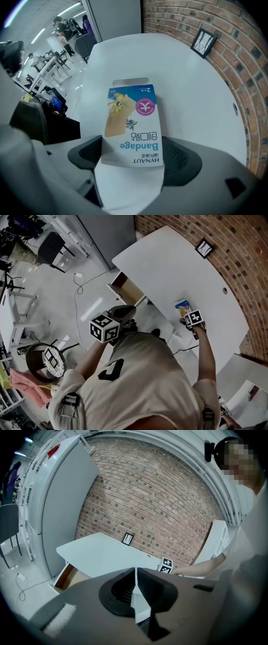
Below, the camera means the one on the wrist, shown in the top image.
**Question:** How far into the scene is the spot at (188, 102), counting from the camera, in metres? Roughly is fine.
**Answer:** 0.13 metres

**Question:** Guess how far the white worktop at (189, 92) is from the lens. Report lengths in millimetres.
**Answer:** 142 millimetres

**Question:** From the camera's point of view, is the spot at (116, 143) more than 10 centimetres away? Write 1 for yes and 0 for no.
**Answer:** 0

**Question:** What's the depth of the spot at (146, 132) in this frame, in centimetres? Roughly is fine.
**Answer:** 8 centimetres

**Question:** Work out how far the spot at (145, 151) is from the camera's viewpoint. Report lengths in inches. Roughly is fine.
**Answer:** 3 inches

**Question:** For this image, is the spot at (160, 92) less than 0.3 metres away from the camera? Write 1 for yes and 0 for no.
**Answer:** 1

